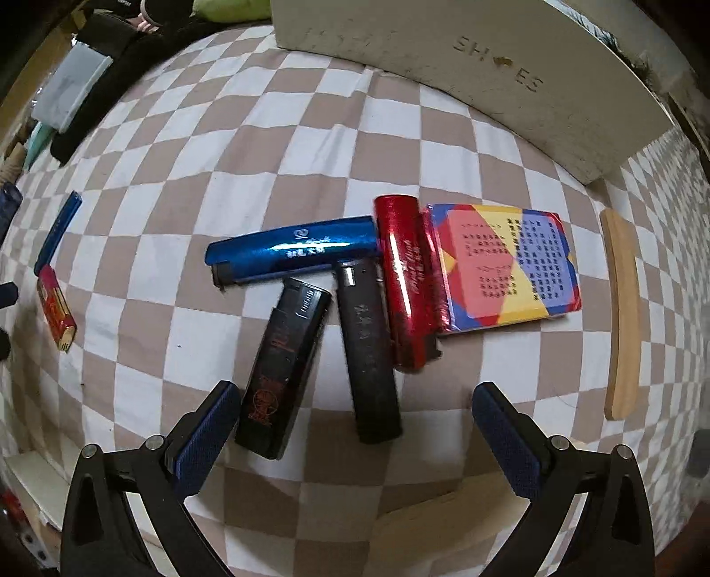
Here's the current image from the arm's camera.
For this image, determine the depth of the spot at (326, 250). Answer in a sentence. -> In camera coordinates, the spot at (326, 250) has a depth of 11.7 centimetres.
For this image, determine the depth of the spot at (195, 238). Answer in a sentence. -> In camera coordinates, the spot at (195, 238) has a depth of 12.3 centimetres.
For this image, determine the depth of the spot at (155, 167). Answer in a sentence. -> In camera coordinates, the spot at (155, 167) has a depth of 13.0 centimetres.
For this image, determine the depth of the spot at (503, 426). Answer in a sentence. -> In camera coordinates, the spot at (503, 426) has a depth of 7.9 centimetres.
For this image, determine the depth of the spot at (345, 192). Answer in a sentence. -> In camera coordinates, the spot at (345, 192) has a depth of 13.2 centimetres.
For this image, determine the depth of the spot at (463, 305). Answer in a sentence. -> In camera coordinates, the spot at (463, 305) has a depth of 10.9 centimetres.
